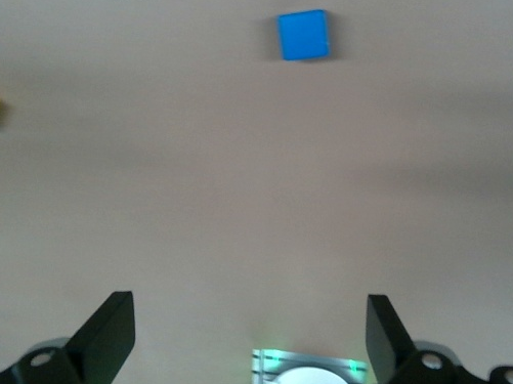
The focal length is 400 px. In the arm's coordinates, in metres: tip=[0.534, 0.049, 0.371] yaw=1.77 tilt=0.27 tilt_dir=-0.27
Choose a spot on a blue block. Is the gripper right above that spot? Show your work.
Blue block: at (302, 30)
Spot straight below the gripper: (305, 103)
Gap right in the picture ≈ -0.002 m
Gap up in the picture ≈ 0.093 m
Picture right, in the arm's axes = (cos(yaw), sin(yaw)) = (cos(1.77), sin(1.77)) = (-0.198, 0.980)
Picture up, in the arm's axes = (-sin(yaw), cos(yaw)) = (-0.980, -0.198)
Move = gap right * picture right + gap up * picture up = -0.002 * (-0.198, 0.980) + 0.093 * (-0.980, -0.198) = (-0.091, -0.020) m
New position = tip + move = (0.534, 0.049) + (-0.091, -0.020) = (0.443, 0.029) m
Length of the move = sqrt((-0.091)^2 + (-0.020)^2) = 0.093 m
Lined up (within 0.02 m)? 0.093 >= 0.02, so no
